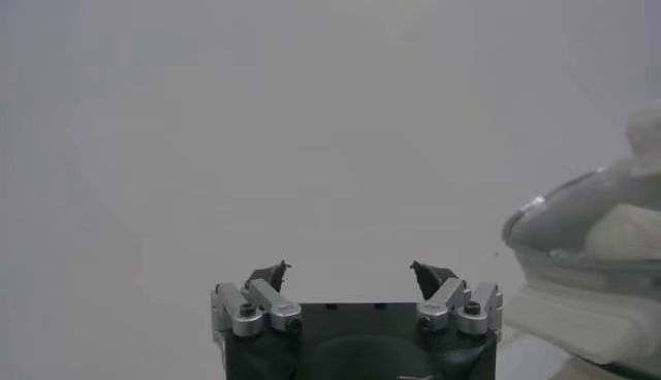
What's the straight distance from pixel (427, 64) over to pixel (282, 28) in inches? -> 8.2 inches.
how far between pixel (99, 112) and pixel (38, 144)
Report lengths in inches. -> 3.1 inches.
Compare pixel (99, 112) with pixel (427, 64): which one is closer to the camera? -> Pixel (99, 112).
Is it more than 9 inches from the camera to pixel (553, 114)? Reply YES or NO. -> YES.
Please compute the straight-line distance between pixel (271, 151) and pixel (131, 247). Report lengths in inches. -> 8.5 inches.
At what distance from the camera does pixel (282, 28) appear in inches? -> 17.6 inches.
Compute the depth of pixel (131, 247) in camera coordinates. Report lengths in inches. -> 17.0 inches.
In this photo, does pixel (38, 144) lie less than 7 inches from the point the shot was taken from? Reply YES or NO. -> NO.
